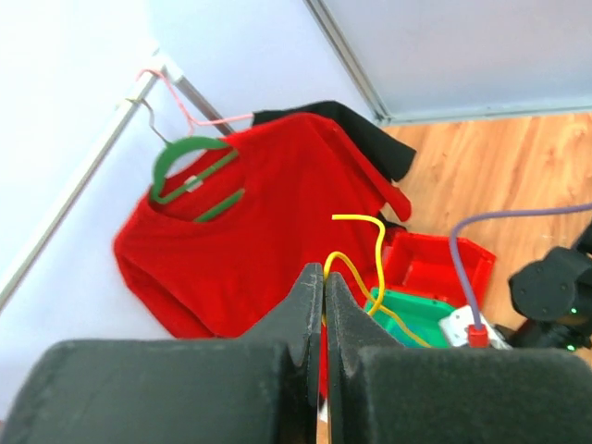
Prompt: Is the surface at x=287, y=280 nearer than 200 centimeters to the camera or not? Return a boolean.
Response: true

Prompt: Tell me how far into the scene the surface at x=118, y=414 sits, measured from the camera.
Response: 3.2 centimeters

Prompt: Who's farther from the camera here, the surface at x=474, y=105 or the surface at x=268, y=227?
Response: the surface at x=474, y=105

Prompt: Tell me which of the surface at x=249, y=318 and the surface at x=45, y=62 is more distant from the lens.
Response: the surface at x=249, y=318

